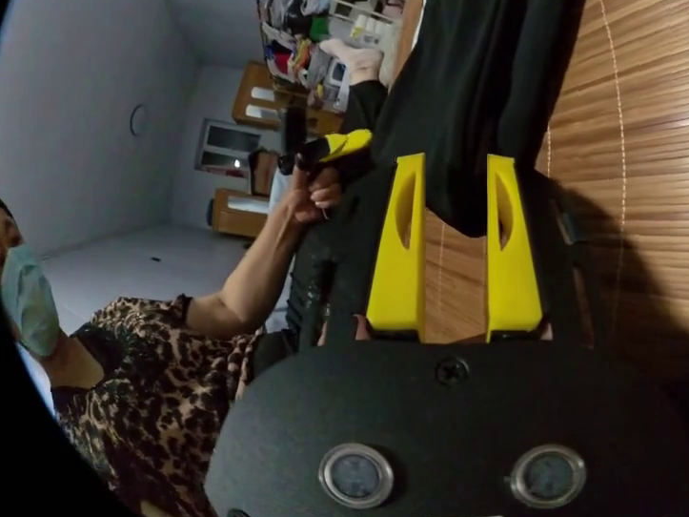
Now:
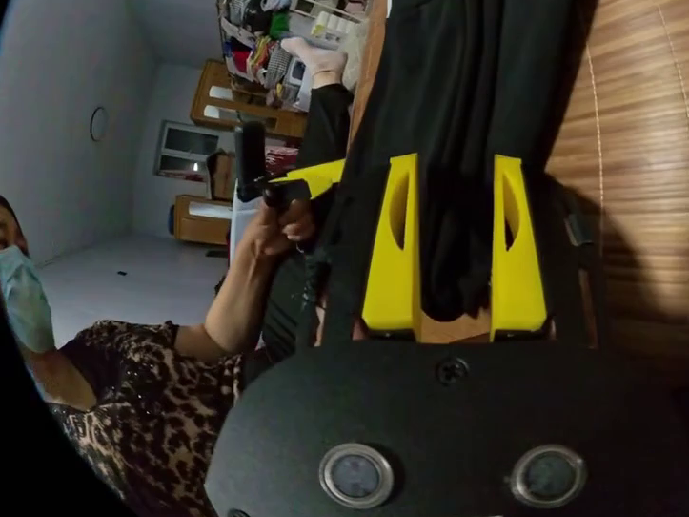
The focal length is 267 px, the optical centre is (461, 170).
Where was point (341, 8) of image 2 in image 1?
[379, 11]
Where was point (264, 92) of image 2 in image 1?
[305, 92]
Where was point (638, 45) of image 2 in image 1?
[654, 5]
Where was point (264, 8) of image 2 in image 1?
[304, 12]
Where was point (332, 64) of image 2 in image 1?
[368, 62]
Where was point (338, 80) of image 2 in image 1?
[375, 77]
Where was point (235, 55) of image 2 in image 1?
[277, 57]
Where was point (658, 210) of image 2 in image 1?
[685, 169]
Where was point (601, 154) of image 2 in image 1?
[622, 115]
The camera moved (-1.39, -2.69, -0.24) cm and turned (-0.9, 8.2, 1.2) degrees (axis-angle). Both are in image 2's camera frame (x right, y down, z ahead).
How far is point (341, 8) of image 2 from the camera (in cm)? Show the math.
Same point in image 1: (379, 11)
Lens distortion: too large to triangulate
Estimated depth ≈ 197.8 cm
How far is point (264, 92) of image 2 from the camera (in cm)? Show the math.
Same point in image 1: (305, 92)
Lens distortion: too large to triangulate
Estimated depth ≈ 323.2 cm
